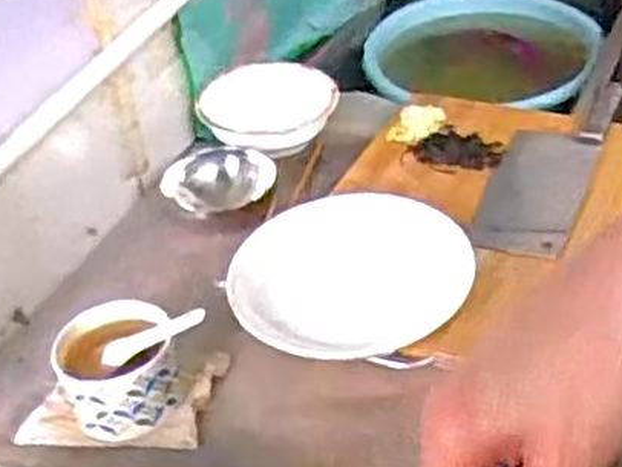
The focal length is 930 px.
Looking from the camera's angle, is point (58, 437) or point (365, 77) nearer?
point (58, 437)

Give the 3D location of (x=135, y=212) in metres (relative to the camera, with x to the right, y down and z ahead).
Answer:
(-0.176, -0.022, 0.951)

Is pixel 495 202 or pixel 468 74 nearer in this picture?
pixel 495 202

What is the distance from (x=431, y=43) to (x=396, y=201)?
68.7cm

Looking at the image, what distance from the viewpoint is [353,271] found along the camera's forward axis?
2.605ft

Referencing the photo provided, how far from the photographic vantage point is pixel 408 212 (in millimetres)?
848

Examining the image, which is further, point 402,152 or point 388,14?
point 388,14

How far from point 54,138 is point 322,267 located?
0.29m

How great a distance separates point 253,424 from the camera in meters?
0.72

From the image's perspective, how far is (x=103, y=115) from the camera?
3.044 feet

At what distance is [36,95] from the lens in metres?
0.88

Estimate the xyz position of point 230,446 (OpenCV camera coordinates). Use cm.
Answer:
(-6.0, 16.0, 70.6)

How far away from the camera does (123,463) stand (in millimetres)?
704

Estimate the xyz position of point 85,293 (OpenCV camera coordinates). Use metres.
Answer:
(-0.207, 0.055, 0.874)

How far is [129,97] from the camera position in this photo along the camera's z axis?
947 mm

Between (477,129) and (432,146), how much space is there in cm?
5.3

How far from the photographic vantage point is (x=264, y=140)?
100.1 cm

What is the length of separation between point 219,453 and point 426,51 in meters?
0.95

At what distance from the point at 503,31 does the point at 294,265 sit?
30.37 inches

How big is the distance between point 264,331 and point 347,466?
130 millimetres

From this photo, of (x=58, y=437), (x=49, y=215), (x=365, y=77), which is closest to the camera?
(x=58, y=437)

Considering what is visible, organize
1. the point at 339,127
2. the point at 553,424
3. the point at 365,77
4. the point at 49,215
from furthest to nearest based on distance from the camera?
the point at 365,77 > the point at 339,127 > the point at 49,215 > the point at 553,424

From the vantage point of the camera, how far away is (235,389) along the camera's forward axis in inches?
29.78
